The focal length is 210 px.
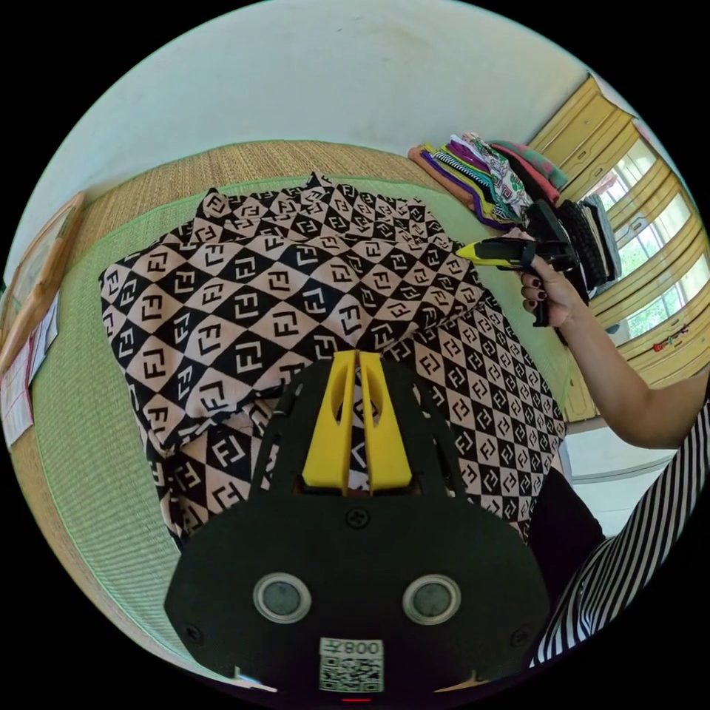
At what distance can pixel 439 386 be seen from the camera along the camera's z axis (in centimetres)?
23.2

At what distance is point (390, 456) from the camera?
0.07 meters

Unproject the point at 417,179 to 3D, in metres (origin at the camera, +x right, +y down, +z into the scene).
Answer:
(0.181, -0.567, 0.488)

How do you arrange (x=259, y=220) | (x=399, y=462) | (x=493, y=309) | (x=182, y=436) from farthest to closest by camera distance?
(x=493, y=309) → (x=259, y=220) → (x=182, y=436) → (x=399, y=462)

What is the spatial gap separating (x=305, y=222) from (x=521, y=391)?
42.6cm

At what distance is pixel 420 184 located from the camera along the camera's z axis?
47.2cm

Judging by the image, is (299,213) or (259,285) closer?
(259,285)

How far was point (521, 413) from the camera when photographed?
0.27m

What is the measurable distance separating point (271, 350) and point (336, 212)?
248 mm

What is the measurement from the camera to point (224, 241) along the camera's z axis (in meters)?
0.20

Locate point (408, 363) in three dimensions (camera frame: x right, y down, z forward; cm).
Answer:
(5.5, 0.3, 22.9)

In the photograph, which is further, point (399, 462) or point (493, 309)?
point (493, 309)

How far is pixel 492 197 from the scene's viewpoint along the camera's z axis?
0.45 meters

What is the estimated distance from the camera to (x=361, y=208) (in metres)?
0.30

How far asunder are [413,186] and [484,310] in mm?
418

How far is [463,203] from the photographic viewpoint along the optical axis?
543mm

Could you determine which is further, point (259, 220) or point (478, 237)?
point (478, 237)

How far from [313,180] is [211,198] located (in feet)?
0.53

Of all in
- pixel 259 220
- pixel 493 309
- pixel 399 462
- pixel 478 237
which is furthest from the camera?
pixel 478 237

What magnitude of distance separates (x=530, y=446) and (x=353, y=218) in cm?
46.3

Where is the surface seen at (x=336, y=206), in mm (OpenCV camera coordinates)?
(-35, -238, 270)

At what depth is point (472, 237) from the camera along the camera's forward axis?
17.49 inches

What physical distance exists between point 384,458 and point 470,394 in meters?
0.22
